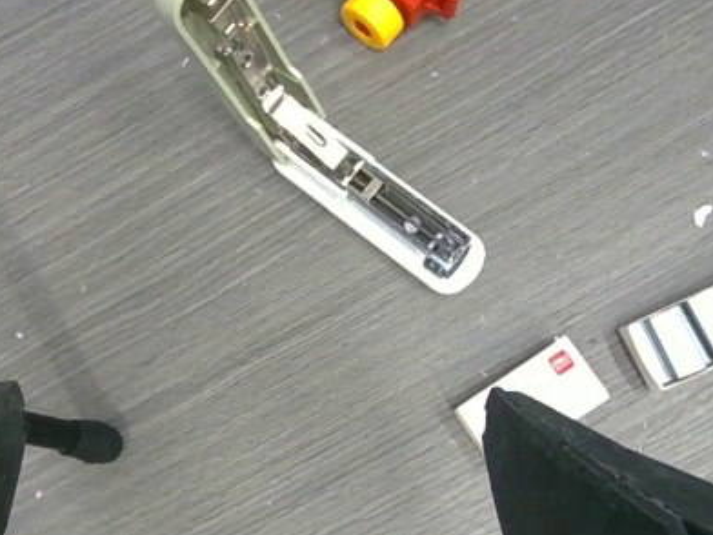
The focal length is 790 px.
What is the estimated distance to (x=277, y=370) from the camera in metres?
0.345

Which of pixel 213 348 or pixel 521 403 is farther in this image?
pixel 213 348

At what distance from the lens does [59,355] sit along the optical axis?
1.135 feet

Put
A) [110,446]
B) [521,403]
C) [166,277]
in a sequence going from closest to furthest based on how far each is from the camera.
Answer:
[521,403]
[110,446]
[166,277]

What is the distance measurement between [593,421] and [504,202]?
0.101 metres

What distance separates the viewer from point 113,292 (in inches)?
13.82

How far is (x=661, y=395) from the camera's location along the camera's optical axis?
0.345 metres

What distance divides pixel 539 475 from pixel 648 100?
0.936 feet

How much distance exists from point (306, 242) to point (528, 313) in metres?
0.102

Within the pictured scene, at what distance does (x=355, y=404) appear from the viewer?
0.343m

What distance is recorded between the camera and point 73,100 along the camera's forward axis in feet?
1.205

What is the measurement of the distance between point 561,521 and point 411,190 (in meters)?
0.244

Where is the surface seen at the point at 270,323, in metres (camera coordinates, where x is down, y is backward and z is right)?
(0.025, -0.349, -0.039)

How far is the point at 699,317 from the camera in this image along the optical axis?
33.8cm

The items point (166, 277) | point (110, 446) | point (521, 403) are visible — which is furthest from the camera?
point (166, 277)

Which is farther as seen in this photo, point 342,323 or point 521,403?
point 342,323

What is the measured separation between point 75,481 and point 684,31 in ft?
1.112

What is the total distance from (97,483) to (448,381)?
0.162 meters

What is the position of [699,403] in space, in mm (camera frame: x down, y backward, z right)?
(57, -345, 142)

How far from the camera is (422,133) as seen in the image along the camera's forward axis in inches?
14.36

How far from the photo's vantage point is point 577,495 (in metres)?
0.108

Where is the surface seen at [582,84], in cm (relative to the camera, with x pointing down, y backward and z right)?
(-8.1, -36.9, 10.0)
